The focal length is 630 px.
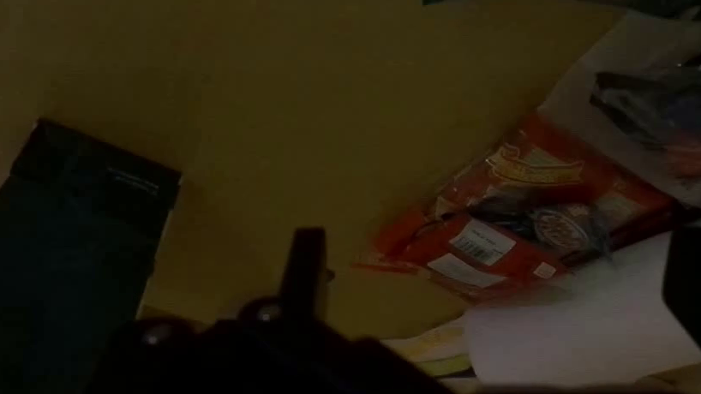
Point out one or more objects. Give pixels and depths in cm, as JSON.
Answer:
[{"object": "white paper-towel roll", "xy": [585, 319], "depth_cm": 50.5}]

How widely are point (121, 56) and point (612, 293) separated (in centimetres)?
39.5

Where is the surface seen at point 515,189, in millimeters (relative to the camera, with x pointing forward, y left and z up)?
(436, -116, 5)

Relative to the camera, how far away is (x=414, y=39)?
1.227 feet

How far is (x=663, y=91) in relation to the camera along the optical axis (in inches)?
13.76

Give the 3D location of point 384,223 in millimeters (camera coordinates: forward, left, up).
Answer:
(530, -29, -23)

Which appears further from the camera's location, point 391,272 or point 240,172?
point 391,272

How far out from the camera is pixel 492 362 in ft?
1.869

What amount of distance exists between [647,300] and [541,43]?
0.226 metres

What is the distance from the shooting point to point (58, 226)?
42.5 cm

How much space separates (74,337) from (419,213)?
0.253 m

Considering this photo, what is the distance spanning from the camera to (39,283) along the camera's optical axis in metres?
0.402

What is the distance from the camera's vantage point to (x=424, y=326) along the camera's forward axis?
2.243 ft

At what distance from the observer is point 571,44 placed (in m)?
0.366

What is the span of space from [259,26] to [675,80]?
243 mm

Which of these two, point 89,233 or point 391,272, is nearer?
point 89,233

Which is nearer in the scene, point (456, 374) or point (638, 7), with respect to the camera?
point (638, 7)

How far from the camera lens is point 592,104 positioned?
0.373m
